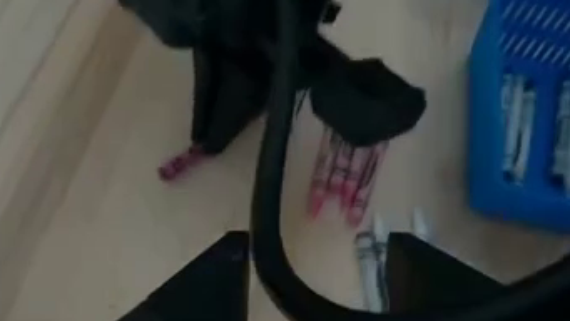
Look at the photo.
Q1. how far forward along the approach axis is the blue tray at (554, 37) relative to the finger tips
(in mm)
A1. About 276 millimeters.

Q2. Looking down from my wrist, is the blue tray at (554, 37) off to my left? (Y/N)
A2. N

